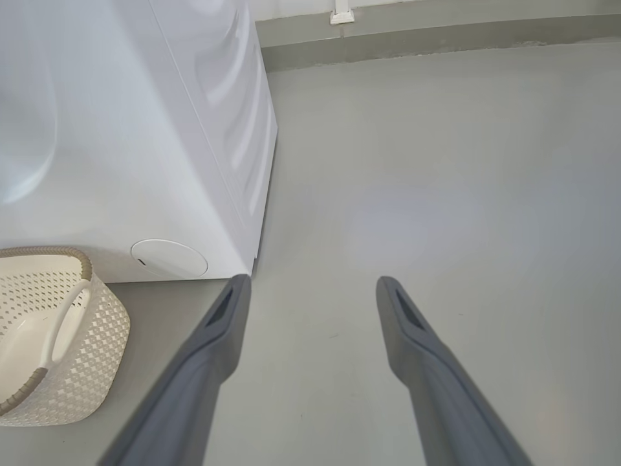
lens-to-washing machine at column 148, row 130 distance ... 10.8 inches
Euclidean the point at column 6, row 269–the point at column 609, row 371 ... 31.2 inches
the point at column 6, row 269 observed depth ... 17.2 inches
d(the point at column 68, row 37, the washing machine at column 148, row 130) ... 3.3 inches
camera depth of the point at column 313, row 149 ... 26.6 inches
the point at column 11, row 129 depth (from camera) ... 11.5 inches
